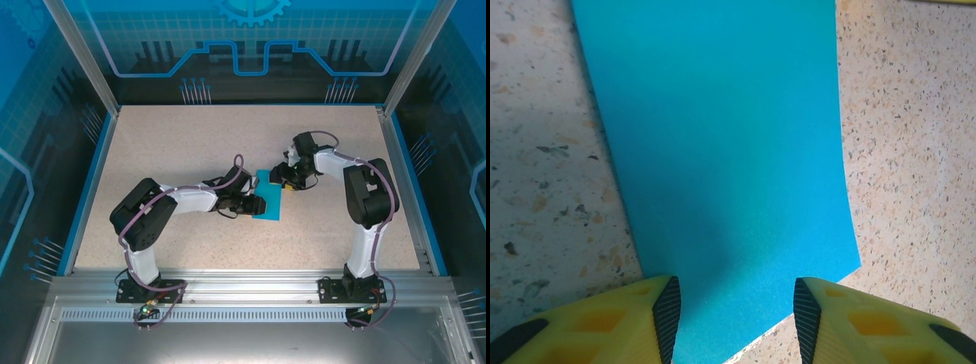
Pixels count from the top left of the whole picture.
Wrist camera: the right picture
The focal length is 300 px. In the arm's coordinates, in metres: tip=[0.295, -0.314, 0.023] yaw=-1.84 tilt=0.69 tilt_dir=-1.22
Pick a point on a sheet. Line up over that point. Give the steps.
Sheet: pixel (718, 144)
Spot straight below the gripper: (717, 276)
Offset right in the image ≈ 0.001 m
Offset up in the image ≈ 0.046 m
Image right, in the arm's axes = (cos(yaw), sin(yaw)) = (cos(-1.84), sin(-1.84)) = (-0.266, -0.964)
Image up, in the arm's axes = (-sin(yaw), cos(yaw)) = (0.964, -0.266)
Move = offset right × image right + offset up × image up = 0.001 × (-0.266, -0.964) + 0.046 × (0.964, -0.266) = (0.044, -0.013) m
Target = tip + move = (0.295, -0.314) + (0.044, -0.013) = (0.339, -0.327) m
Distance to move = √(0.044² + (-0.013)²) = 0.046 m
Lined up before the move (within 0.02 m)? 0.046 ≥ 0.02, so no
